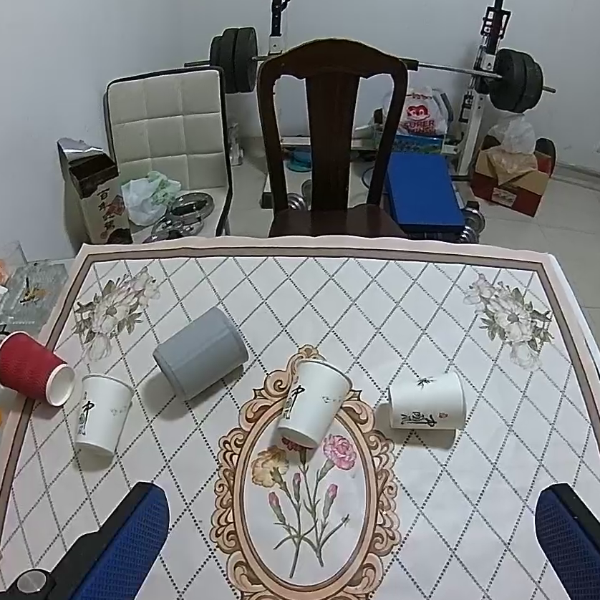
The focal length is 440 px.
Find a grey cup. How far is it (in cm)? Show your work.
Position in the image: (209, 347)
Edge pixels: (184, 327), (219, 379)
Size in the image = √((219 − 184)² + (379 − 327)²) = 63 px
True size ≈ 8.0 cm
Depth = focal length × true size ÷ size in the image = 440 × 8.0 ÷ 63 = 55.9 cm
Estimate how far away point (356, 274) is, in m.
0.720
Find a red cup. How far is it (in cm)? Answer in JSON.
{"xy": [30, 369], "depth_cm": 49.2}
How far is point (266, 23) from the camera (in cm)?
167.4
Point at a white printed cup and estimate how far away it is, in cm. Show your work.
Position in the image: (320, 389)
Edge pixels: (302, 446), (328, 363)
Size in the image = √((328 − 302)² + (446 − 363)²) = 87 px
True size ≈ 10.2 cm
Depth = focal length × true size ÷ size in the image = 440 × 10.2 ÷ 87 = 51.6 cm
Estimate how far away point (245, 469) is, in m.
0.516
